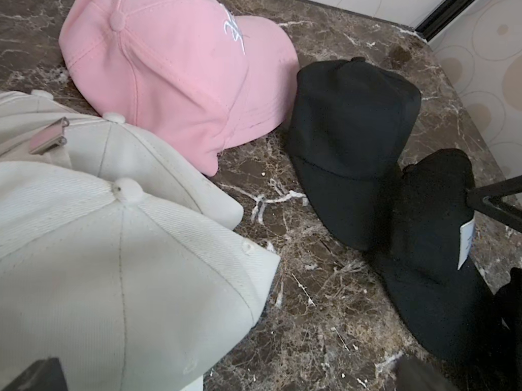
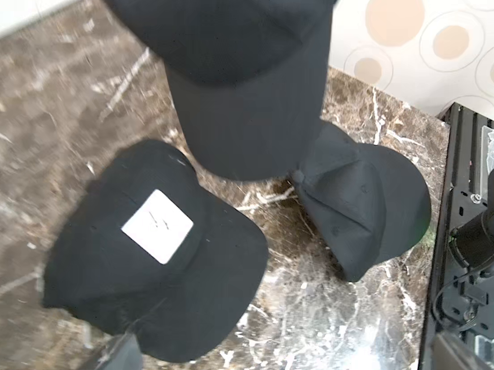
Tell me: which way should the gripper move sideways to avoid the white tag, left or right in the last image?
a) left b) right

b)

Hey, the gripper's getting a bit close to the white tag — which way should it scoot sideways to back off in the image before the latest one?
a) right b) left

b)

